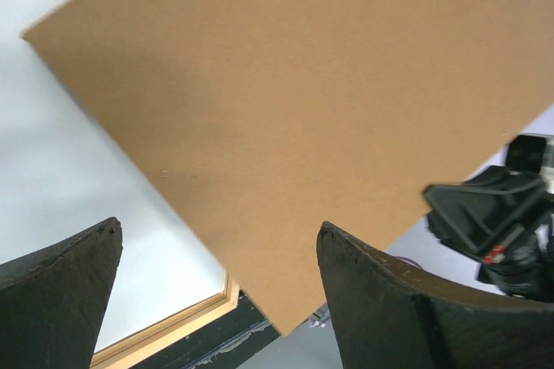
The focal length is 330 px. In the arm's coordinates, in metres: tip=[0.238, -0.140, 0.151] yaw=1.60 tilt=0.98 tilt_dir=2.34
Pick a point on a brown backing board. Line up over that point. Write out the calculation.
Brown backing board: pixel (288, 109)
Spot straight below the gripper: (80, 171)
Error right in the picture ≈ 0.120 m
Error up in the picture ≈ 0.044 m
Picture right, in the arm's axes = (cos(yaw), sin(yaw)) = (cos(1.60), sin(1.60)) = (-0.029, 1.000)
Picture up, in the arm's axes = (-sin(yaw), cos(yaw)) = (-1.000, -0.029)
Move = error right × picture right + error up × picture up = 0.120 × (-0.029, 1.000) + 0.044 × (-1.000, -0.029) = (-0.047, 0.119) m
Goal = tip + move = (0.238, -0.140) + (-0.047, 0.119) = (0.191, -0.021) m
Distance to move = √((-0.047)² + 0.119²) = 0.128 m
Lined up to begin with (within 0.02 m)? 0.128 ≥ 0.02, so no
